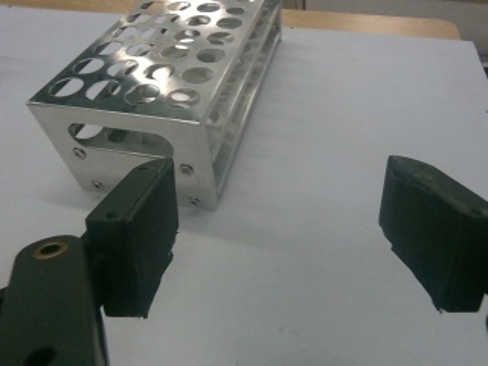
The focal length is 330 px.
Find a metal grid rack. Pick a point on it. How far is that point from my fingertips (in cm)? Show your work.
Where the fingertips would meet: at (282, 202), depth ≈ 11.2 cm
Metal grid rack: at (150, 99), depth ≈ 17.8 cm
Forward = object depth - fingertip depth = 17.8 - 11.2 = 6.6 cm
Right of the fingertips ≈ -6.6 cm
Down from the fingertips ≈ -5.1 cm
Total distance = √(forward² + right² + down²) = √(6.6² + (-6.6)² + (-5.1)²) = 10.6 cm
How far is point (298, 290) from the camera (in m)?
0.18
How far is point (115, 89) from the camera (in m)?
0.19
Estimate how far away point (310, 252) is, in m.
0.20
